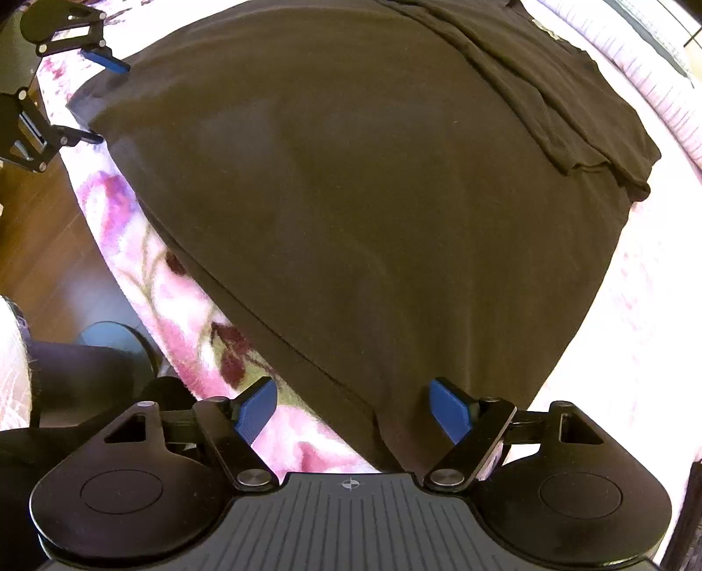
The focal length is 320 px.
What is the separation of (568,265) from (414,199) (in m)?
0.138

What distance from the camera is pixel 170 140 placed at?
0.634 ft

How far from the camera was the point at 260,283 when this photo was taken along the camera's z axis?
186 mm

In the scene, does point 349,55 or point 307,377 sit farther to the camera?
point 349,55

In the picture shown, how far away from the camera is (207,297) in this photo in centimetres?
19.2

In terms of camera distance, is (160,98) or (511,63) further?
(511,63)

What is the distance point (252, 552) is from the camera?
0.038 m

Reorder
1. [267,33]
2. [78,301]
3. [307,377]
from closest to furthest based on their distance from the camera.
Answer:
1. [307,377]
2. [267,33]
3. [78,301]

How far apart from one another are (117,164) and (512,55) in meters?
0.421

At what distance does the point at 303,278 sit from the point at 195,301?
71mm

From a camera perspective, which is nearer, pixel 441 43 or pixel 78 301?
pixel 441 43

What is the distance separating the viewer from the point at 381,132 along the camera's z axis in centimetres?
21.9

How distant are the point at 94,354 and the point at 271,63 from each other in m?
0.585

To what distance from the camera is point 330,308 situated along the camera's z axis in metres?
0.187

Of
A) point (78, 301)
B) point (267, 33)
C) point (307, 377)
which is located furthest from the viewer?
point (78, 301)

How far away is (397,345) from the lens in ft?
0.613

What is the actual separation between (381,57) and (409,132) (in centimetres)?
10.1

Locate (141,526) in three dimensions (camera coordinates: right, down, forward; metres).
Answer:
(-0.035, 0.037, 0.037)

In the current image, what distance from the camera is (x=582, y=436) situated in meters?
0.067

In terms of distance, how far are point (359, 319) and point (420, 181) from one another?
10.7 centimetres

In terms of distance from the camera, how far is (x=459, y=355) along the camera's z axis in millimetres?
190

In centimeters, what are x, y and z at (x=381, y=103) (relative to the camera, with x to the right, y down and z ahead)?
(2.7, -15.9, 22.6)

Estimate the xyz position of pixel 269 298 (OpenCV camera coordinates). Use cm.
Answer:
(-4.5, -0.2, 18.5)
